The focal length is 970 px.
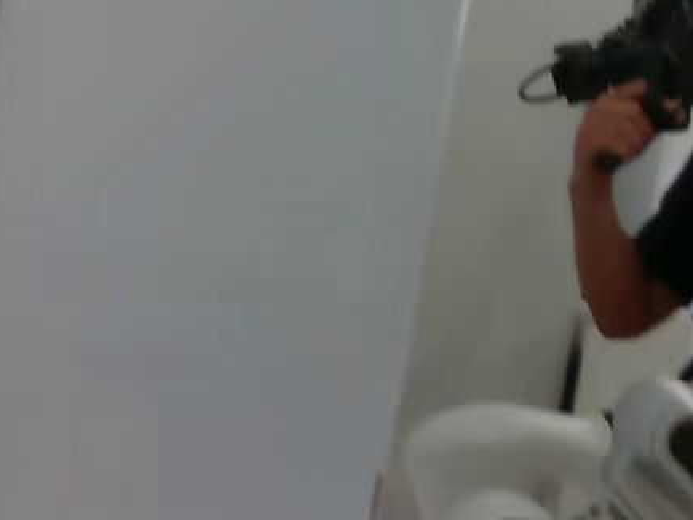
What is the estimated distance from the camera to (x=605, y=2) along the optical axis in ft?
5.058

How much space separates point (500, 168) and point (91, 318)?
0.785 meters

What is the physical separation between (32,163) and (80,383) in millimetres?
182

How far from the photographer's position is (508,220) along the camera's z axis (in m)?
1.446

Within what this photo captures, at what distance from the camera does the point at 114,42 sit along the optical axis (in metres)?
0.789

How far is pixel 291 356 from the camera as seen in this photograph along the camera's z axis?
0.778 m

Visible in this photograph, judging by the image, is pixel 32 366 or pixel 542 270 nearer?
pixel 32 366

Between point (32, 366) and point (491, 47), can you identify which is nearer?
point (32, 366)

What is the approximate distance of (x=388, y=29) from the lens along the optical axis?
2.554ft

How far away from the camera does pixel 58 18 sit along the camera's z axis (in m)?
0.793

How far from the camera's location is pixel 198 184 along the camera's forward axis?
78.2 cm

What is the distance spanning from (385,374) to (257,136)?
217mm

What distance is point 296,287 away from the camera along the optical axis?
778 millimetres

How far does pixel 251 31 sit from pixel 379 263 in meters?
0.212

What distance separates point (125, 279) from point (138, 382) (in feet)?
0.272

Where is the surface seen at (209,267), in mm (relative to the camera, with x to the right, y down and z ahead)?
(-109, 6, 780)

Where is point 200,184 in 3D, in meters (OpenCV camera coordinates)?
(-0.117, -0.061, 0.782)

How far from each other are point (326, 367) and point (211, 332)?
0.096 metres

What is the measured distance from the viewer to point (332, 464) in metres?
0.778

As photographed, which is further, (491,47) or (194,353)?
(491,47)

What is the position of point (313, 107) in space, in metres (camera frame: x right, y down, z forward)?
(-0.026, -0.122, 0.779)
